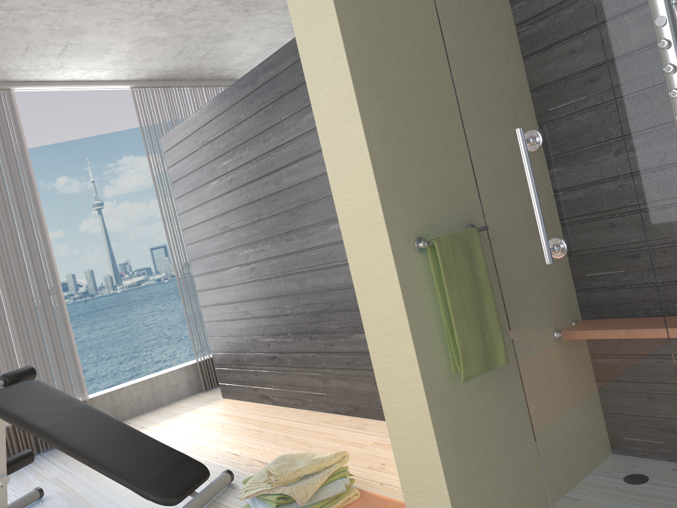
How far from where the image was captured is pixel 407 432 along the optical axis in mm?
1741

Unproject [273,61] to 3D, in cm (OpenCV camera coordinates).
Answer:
(-37, -110, 335)

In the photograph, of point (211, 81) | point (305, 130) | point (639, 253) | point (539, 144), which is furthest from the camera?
point (211, 81)

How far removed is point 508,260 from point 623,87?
17.8 inches

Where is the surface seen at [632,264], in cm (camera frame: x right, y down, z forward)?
(59, 2, 117)

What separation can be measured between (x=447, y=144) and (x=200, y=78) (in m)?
4.09

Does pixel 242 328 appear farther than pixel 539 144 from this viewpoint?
Yes

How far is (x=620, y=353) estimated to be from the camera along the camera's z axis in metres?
1.22

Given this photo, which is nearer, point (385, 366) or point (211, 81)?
point (385, 366)

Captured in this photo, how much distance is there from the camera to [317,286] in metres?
3.44

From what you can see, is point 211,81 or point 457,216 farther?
point 211,81

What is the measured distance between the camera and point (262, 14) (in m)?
4.31

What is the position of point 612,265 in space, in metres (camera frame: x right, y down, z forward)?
(0.56, 0.02, 1.20)

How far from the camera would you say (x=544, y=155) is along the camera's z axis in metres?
1.27

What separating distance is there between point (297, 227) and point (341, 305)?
55cm

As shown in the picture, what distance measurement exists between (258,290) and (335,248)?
0.93 meters

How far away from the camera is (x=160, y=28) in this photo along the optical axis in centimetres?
413

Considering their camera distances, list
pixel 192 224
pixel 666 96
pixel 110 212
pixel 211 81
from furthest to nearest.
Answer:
pixel 110 212 → pixel 211 81 → pixel 192 224 → pixel 666 96

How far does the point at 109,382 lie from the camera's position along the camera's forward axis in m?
32.4

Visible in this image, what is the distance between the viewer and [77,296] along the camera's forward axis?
32.2m

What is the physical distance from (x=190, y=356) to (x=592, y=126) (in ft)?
110

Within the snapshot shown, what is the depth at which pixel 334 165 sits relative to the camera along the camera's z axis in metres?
1.76

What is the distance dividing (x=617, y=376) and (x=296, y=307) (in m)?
2.57
